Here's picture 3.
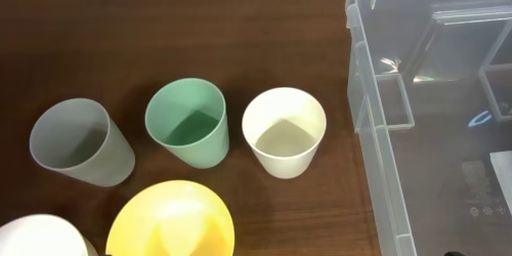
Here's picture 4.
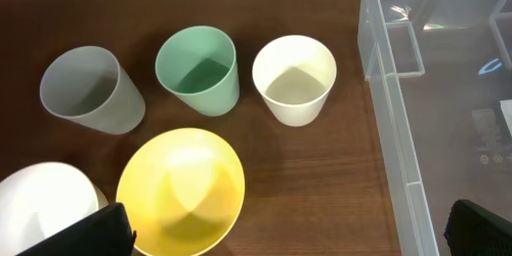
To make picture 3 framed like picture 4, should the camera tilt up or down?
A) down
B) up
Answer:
A) down
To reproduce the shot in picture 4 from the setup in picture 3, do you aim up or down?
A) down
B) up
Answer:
A) down
